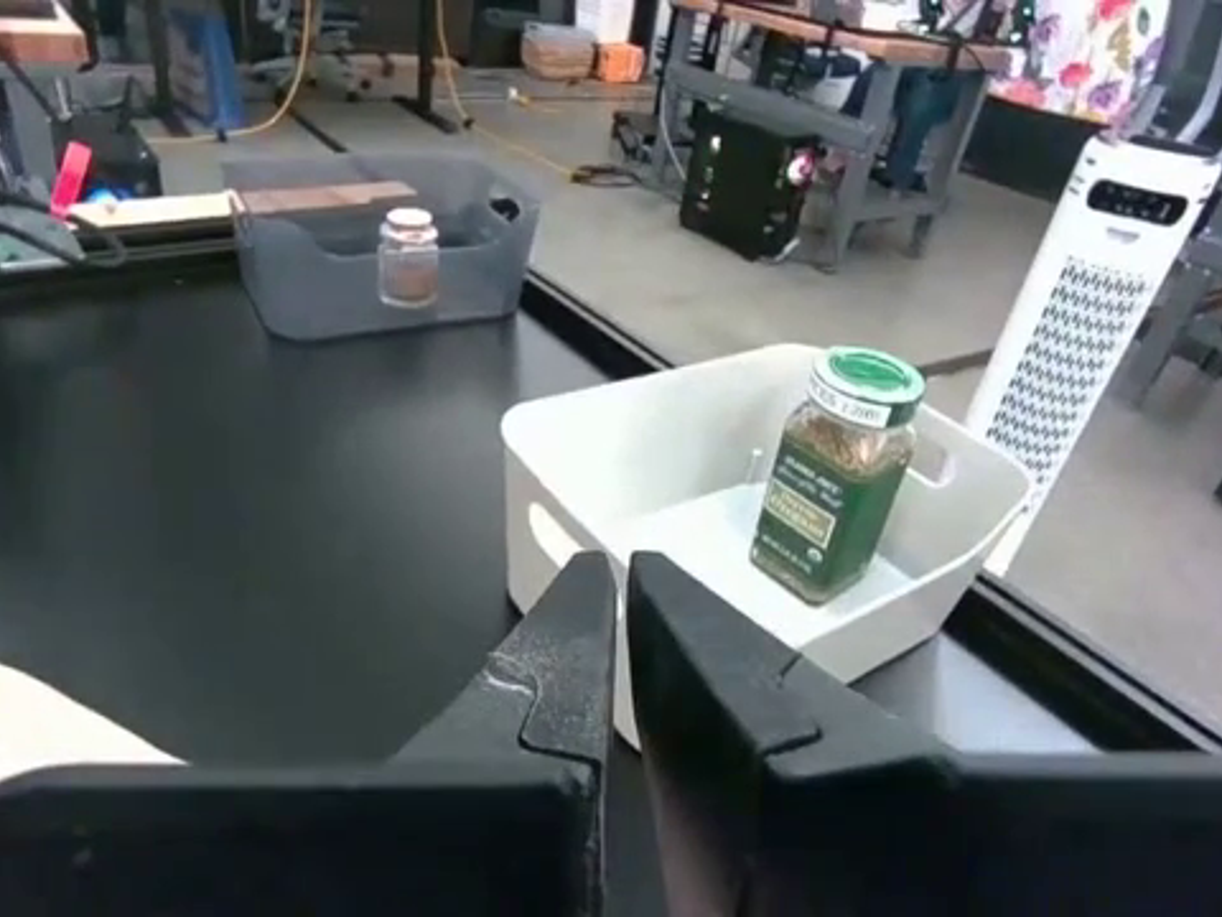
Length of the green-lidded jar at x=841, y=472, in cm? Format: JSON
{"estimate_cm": 11.2}
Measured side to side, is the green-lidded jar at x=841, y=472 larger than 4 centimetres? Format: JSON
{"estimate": true}
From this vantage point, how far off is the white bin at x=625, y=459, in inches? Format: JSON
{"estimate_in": 15.2}
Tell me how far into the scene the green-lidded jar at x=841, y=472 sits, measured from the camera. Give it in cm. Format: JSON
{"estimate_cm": 33.7}
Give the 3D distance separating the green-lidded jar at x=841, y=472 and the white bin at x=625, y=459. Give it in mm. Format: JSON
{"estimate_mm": 98}
